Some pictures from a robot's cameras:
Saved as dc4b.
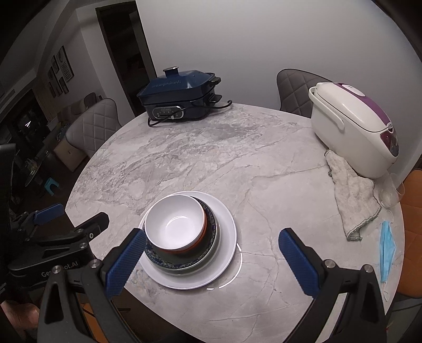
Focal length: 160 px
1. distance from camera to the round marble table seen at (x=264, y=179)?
0.40 metres.
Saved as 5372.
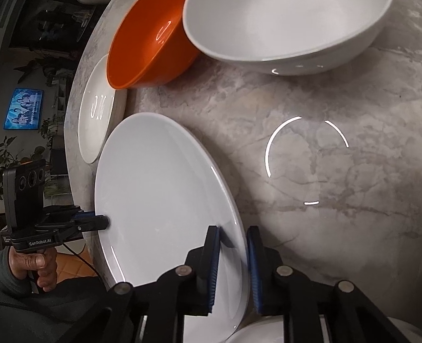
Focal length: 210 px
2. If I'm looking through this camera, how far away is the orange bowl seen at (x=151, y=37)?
0.17 metres.
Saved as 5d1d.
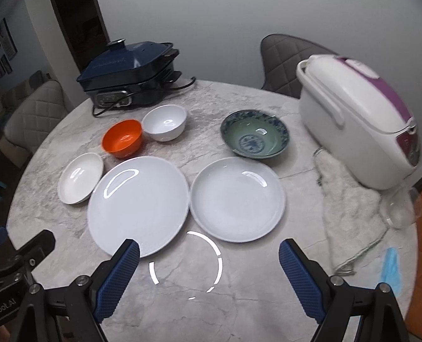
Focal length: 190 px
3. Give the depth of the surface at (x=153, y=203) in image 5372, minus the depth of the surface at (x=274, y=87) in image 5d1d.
-0.63 metres.
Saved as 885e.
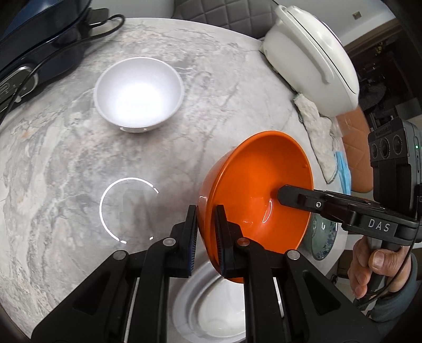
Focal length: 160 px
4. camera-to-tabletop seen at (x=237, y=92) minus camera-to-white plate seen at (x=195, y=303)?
0.13 metres.
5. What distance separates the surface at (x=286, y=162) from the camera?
0.13 metres.
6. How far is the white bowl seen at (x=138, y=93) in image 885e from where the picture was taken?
0.20 metres.
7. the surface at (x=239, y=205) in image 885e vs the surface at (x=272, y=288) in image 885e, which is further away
The surface at (x=239, y=205) in image 885e.
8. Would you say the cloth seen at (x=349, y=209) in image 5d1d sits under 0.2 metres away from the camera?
Nope.
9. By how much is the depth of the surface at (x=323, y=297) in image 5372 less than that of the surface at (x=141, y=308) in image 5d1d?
0.19 metres.
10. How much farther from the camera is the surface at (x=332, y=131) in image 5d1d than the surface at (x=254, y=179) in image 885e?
0.19 metres.
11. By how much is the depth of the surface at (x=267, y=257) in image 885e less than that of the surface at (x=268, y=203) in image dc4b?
0.29 metres.
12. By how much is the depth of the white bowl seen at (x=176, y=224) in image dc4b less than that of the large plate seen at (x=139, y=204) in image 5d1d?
0.07 metres.
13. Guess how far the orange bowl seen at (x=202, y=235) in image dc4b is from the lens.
0.26 metres.
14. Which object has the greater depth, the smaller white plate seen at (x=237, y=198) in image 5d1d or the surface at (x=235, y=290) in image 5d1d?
The smaller white plate seen at (x=237, y=198) in image 5d1d.
